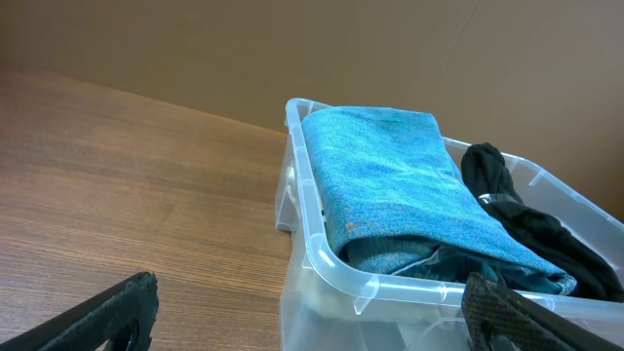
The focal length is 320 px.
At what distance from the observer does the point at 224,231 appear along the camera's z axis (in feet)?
1.141

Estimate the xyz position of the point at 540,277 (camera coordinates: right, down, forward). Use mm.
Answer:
(168, 74, 231)

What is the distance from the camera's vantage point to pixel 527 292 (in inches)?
7.44

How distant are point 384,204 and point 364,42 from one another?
1.294 ft

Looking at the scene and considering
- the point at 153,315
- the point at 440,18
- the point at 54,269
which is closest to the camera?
the point at 153,315

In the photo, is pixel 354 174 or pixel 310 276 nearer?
pixel 310 276

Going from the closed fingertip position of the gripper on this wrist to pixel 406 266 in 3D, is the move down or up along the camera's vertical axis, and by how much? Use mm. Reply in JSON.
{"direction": "down", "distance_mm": 25}

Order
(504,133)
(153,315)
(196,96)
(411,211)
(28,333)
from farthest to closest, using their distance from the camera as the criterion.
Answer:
(504,133)
(196,96)
(411,211)
(153,315)
(28,333)

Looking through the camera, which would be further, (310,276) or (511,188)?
(511,188)

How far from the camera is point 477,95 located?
1.964ft

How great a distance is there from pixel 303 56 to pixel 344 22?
0.086m

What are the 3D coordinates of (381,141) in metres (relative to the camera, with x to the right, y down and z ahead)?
(0.076, -0.038, 0.350)

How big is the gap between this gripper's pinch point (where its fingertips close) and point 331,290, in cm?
8.2

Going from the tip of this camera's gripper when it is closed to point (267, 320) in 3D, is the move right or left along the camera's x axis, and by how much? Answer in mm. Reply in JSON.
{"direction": "left", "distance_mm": 39}

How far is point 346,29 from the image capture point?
1.726 feet

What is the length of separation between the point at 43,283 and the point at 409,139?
363 millimetres

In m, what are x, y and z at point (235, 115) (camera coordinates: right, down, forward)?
(-0.145, -0.114, 0.592)

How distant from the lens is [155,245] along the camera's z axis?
302mm

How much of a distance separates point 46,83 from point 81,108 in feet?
0.318

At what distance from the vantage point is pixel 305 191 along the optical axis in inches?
8.49

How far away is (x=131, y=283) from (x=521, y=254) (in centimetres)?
23.8

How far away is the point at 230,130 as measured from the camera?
0.558m

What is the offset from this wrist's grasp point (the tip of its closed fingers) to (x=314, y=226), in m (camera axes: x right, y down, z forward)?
(0.002, -0.004, 0.093)

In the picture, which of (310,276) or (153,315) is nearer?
(153,315)

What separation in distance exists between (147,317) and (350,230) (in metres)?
0.144

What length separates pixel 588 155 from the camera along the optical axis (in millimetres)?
687

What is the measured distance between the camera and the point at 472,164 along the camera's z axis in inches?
16.08
